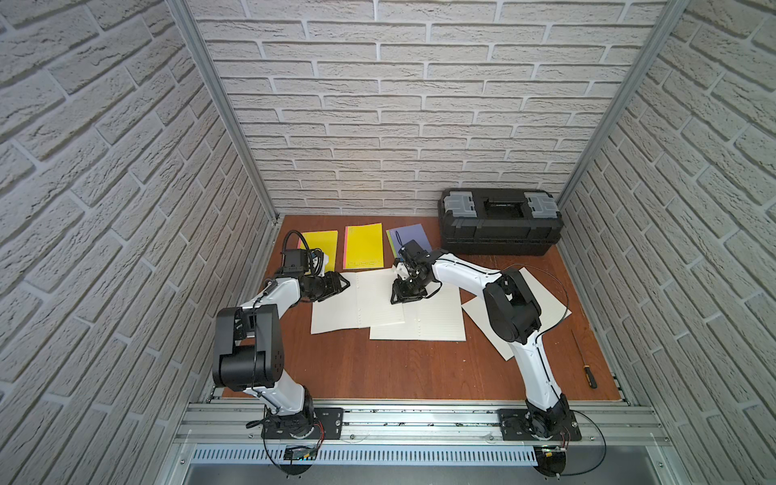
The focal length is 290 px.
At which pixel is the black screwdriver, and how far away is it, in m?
(589, 375), 0.831 m
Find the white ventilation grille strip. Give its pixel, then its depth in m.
(261, 455), 0.713 m
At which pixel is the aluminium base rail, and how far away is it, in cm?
(366, 424), 77.2 cm
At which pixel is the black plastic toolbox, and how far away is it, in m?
(473, 221), 0.987 m
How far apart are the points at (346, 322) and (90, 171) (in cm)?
69.6
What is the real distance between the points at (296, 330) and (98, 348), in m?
0.455
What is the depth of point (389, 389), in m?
0.814
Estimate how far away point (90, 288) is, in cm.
51.8
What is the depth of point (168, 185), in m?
0.694
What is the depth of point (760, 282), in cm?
54.1
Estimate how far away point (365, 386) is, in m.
0.822
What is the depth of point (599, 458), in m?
0.715
